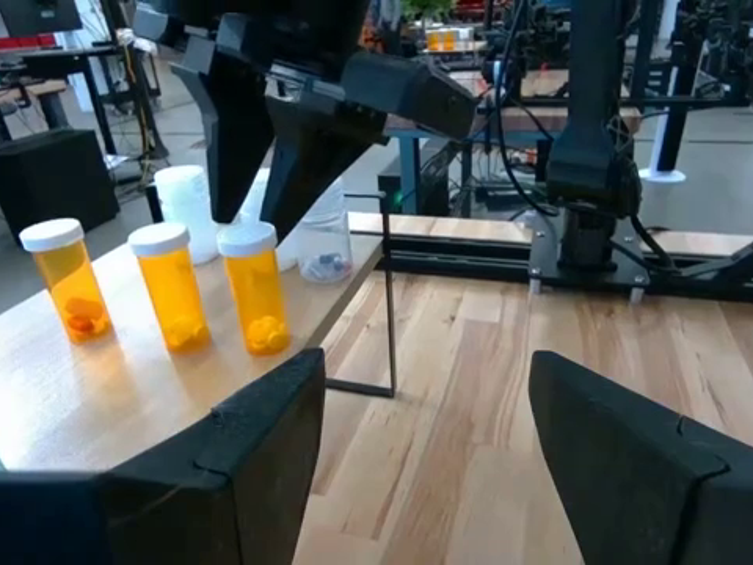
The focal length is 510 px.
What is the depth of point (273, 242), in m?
0.229
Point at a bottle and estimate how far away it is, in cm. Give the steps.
Position in the image: (159, 242)
Edge pixels: (156, 225), (182, 350)
Size in pixels = sqrt((182 - 156)^2 + (350 - 225)^2) = 128 px
Actual size ≈ 6.3 cm
Depth = focal length * actual size / size in pixels = 510 * 6.3 / 128 = 25.1 cm
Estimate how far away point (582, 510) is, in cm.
8.5
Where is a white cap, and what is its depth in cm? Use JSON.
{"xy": [47, 236], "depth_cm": 24.2}
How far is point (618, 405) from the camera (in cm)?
7.9
